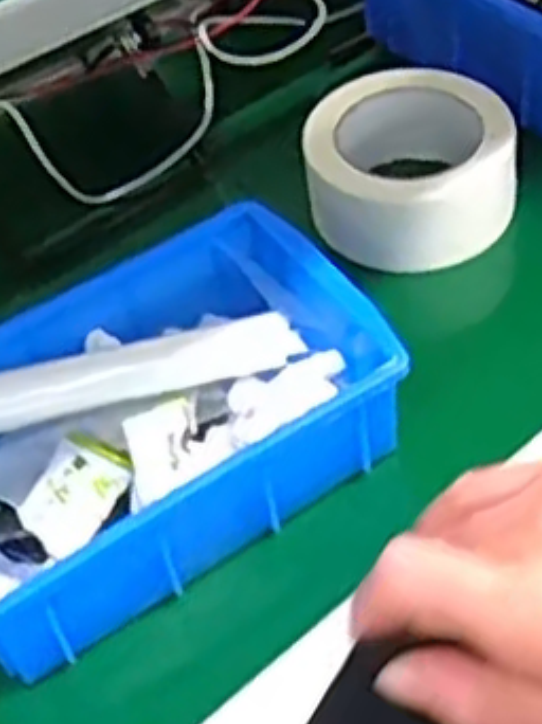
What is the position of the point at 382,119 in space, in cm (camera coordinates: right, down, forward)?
(6.3, -13.8, 66.8)

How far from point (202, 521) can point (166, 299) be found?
0.397 ft

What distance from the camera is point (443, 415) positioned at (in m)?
0.675

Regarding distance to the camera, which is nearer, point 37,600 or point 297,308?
point 37,600

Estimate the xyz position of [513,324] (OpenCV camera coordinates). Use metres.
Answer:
(0.136, -0.020, 0.663)

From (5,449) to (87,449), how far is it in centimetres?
4.0

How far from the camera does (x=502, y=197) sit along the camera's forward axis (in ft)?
2.010

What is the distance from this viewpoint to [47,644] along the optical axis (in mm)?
490

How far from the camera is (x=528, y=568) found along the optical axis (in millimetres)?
321

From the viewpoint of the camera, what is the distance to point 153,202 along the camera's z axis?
69.4 cm

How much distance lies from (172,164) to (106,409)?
19.1 cm

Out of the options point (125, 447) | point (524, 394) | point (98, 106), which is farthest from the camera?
point (98, 106)

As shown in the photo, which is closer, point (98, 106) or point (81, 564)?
point (81, 564)

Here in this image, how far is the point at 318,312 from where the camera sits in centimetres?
55.1

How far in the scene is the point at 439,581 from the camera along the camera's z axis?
1.069ft

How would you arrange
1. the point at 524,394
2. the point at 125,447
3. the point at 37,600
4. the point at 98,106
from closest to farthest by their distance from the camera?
1. the point at 37,600
2. the point at 125,447
3. the point at 524,394
4. the point at 98,106

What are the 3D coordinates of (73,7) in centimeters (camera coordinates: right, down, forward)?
(-10.8, -19.3, 64.4)

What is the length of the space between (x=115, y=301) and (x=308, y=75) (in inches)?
9.95

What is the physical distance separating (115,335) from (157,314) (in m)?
0.022

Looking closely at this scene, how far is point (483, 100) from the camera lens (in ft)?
2.047

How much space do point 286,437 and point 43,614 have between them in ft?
0.369

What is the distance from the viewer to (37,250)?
2.204ft
